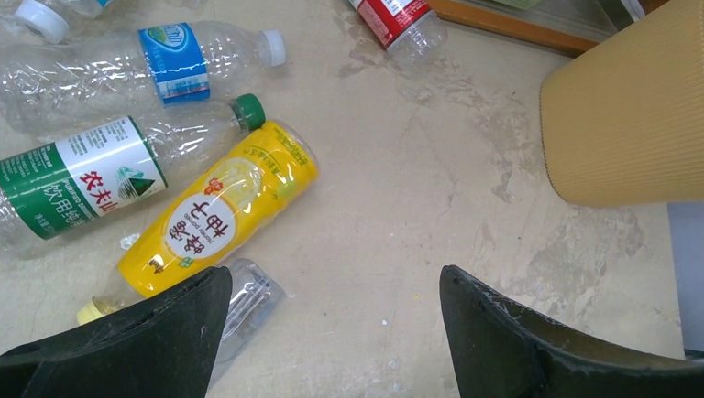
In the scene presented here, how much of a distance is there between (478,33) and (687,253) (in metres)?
0.518

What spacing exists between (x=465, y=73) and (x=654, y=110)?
208mm

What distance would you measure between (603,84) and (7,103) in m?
0.564

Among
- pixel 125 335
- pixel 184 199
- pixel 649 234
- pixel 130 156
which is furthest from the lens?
pixel 649 234

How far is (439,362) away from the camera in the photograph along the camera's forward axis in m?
0.433

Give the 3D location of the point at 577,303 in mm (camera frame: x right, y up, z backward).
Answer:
(308, -142, -529)

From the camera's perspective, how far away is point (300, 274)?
1.270 feet

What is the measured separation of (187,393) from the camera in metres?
0.107

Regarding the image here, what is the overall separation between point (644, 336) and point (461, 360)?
2.049ft

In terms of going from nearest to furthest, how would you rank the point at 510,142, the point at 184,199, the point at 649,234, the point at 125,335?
the point at 125,335 → the point at 184,199 → the point at 510,142 → the point at 649,234

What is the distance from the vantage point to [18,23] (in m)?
0.326

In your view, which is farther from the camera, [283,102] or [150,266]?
[283,102]

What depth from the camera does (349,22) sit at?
451mm

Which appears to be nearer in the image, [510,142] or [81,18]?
[81,18]

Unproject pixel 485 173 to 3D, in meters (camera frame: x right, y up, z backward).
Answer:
(0.168, 0.032, -0.497)

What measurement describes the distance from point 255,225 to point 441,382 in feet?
0.906

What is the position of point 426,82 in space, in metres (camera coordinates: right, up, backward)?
(0.090, 0.141, -0.481)

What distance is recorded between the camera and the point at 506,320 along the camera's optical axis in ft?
0.292

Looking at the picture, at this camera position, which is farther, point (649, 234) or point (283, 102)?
point (649, 234)

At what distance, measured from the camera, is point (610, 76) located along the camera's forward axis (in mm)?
444

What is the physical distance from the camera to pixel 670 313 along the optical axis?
1.977 feet

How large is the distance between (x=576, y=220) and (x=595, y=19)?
0.320 metres

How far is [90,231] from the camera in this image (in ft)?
1.062
